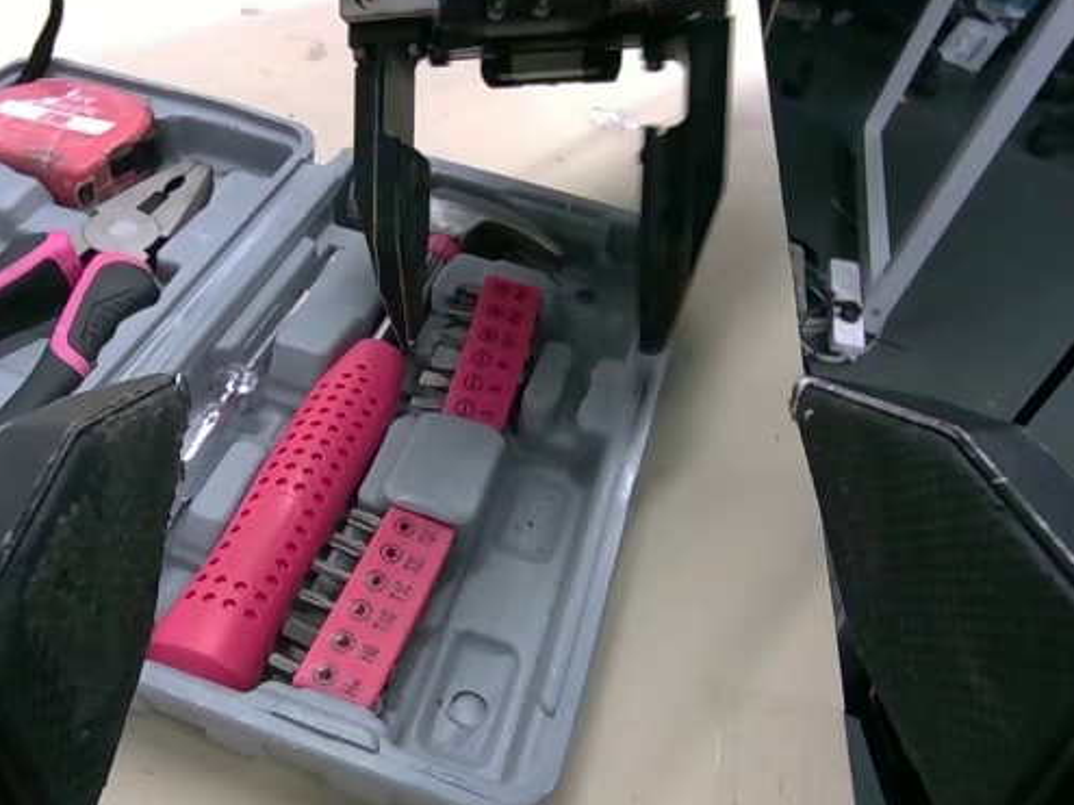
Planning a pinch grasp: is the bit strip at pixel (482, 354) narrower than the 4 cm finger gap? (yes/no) yes
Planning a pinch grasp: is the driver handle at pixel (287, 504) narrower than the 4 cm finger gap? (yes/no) yes
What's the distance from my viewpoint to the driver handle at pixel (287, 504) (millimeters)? 185 mm
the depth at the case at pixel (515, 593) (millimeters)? 188 mm
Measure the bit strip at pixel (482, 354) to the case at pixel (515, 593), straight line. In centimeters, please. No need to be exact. 7 cm
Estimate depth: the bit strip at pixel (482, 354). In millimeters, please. 224 mm
